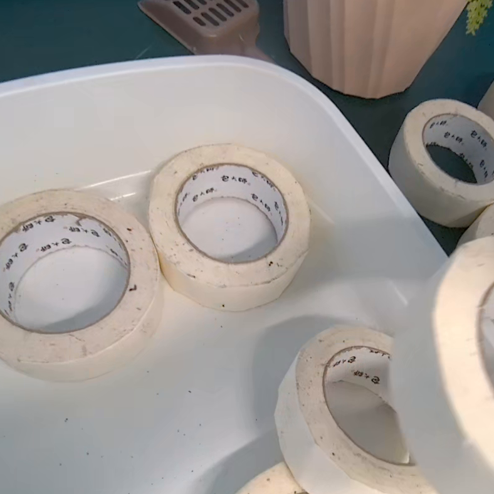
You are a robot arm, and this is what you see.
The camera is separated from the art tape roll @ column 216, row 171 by 0.32 m.
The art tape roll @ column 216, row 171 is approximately 0.11 m in width.
